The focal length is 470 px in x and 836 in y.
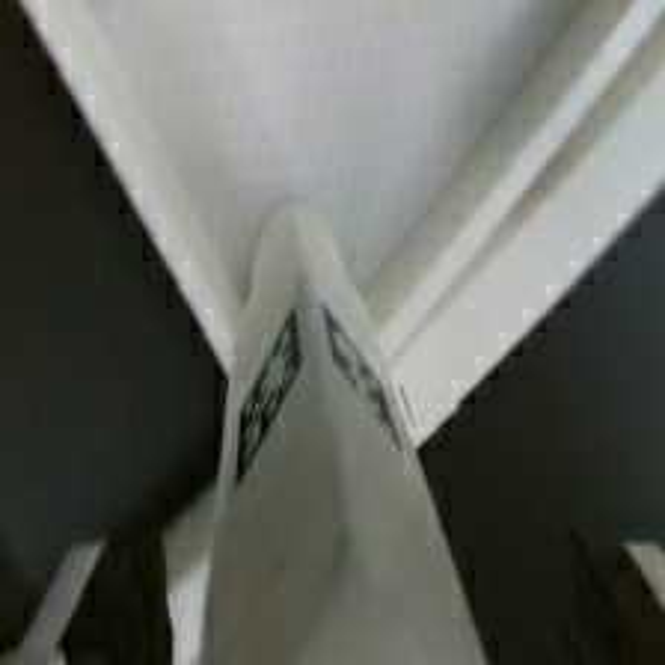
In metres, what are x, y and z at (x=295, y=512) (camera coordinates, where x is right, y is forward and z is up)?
(-0.006, 0.066, -0.015)

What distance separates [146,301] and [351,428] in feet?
0.408

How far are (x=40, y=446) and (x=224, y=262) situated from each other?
3.25 inches

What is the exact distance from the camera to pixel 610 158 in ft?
0.510

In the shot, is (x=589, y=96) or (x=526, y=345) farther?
(x=526, y=345)

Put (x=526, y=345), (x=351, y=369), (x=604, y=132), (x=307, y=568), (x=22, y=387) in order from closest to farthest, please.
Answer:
(x=307, y=568), (x=351, y=369), (x=604, y=132), (x=22, y=387), (x=526, y=345)

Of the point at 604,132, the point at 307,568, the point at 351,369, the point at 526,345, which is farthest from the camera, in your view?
the point at 526,345

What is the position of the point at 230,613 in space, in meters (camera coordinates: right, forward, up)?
(-0.016, 0.070, -0.024)

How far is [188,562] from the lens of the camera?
17.4 centimetres

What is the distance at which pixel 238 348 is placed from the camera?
11.4 cm

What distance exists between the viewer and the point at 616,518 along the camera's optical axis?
22.4 centimetres

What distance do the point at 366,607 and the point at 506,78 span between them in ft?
0.497

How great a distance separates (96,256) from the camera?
16.9 centimetres

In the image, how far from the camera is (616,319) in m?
0.202

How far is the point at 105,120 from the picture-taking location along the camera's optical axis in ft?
0.434

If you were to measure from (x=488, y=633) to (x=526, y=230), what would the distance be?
124 mm

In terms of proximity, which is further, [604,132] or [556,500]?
[556,500]

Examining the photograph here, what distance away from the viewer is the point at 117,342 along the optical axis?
0.176 m

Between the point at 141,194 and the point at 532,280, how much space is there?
5.00 inches

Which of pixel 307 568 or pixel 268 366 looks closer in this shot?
pixel 307 568

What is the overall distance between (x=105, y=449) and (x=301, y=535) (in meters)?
0.150

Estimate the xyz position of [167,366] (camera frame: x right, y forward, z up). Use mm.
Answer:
(-65, 181, -9)

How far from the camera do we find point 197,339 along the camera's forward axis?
0.180 m
